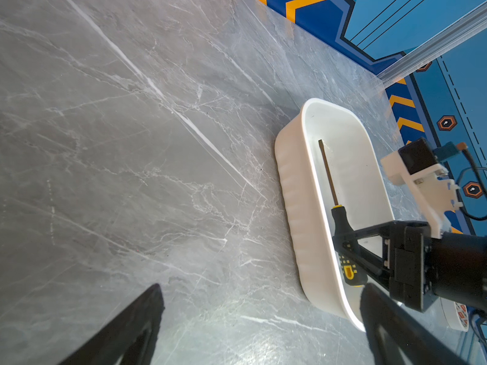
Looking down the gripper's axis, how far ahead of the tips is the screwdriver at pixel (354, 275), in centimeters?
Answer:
11.0
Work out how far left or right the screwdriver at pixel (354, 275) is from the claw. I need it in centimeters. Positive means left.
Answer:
-11.2
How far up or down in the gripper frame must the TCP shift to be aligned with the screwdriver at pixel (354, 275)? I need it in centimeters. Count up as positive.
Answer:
-12.1
